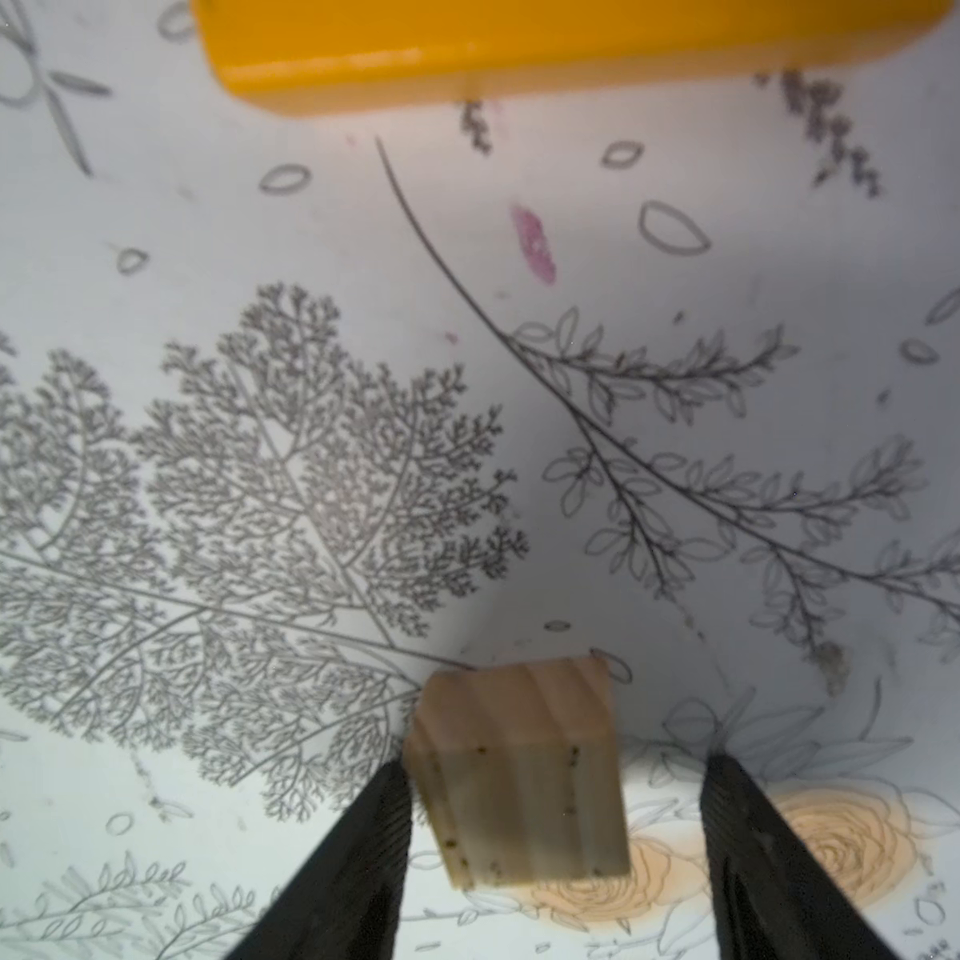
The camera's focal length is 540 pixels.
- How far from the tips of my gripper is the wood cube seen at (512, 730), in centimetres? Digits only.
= 2.4
